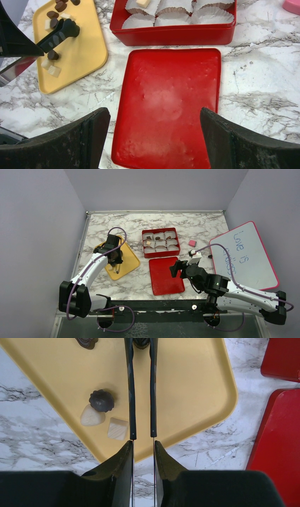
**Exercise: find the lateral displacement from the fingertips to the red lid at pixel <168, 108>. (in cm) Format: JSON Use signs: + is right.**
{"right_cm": 2.3}

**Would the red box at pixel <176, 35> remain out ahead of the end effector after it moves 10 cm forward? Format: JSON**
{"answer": true}

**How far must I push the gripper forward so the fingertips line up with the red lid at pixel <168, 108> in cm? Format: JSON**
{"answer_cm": 10.1}

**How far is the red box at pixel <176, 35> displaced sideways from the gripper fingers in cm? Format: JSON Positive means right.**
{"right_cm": 3.8}

